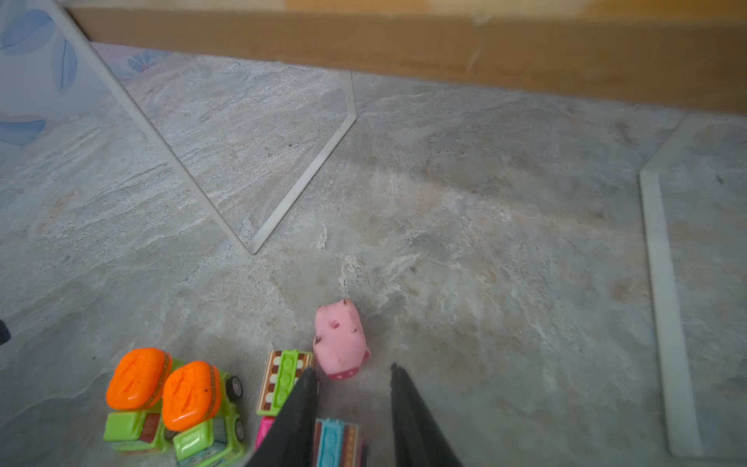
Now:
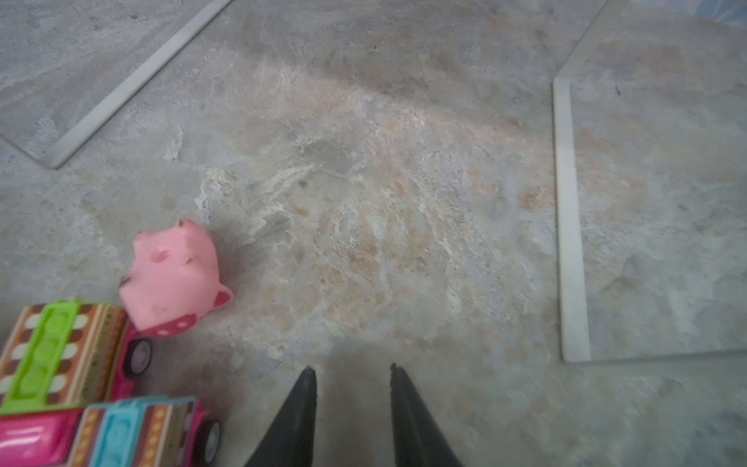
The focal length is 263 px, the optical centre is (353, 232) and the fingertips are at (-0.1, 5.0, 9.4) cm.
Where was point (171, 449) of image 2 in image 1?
[358, 456]
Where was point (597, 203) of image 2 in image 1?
[701, 297]
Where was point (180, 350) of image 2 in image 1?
[337, 390]
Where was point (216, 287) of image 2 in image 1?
[364, 348]
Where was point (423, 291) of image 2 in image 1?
[520, 367]
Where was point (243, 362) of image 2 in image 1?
[380, 406]
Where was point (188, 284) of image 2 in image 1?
[356, 346]
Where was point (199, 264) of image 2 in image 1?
[359, 332]
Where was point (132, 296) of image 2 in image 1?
[323, 350]
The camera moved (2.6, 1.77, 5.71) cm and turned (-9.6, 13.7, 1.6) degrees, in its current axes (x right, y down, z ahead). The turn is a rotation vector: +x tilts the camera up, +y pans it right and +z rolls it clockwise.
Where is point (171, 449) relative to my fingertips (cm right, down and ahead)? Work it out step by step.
Same point in image 1: (358, 456)
Lens distortion: small
Corrected for the turn = (358, 456) rotated by (9.6, -13.7, -1.6) degrees = (302, 393)
Parallax in x = 302 − 171 = 131 px
Pixels from centre = 302 − 353 = -51 px
Depth = (focal length × move right − pixels from centre × move ahead) / parallax = (263 × 2.6 − (-51) × 5.71) / 131 = (683.8 − (-291.21)) / 131 = 975.01 / 131 = 7.4 cm
Right of the camera ≈ -5.1 cm
Down from the camera ≈ 5.8 cm
From the fingertips = (right, down, depth) − fingertips = (-5.1, 5.8, 7.4) − (-0.1, 5.0, 9.4) = (-5.0, 0.8, -2.0) cm
Would the fingertips close on that exact spot? no
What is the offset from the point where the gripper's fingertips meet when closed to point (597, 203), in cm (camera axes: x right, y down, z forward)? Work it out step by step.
Same point in image 1: (701, 297)
Lens distortion: small, but non-square pixels can throw off triangulation
Estimated depth ≈ 16.0 cm
Right of the camera ≈ 15.0 cm
Down from the camera ≈ -1.7 cm
From the fingertips = (right, down, depth) − fingertips = (15.0, -1.7, 16.0) − (-0.1, 5.0, 9.4) = (15.1, -6.7, 6.6) cm
Would the fingertips close on that exact spot? no
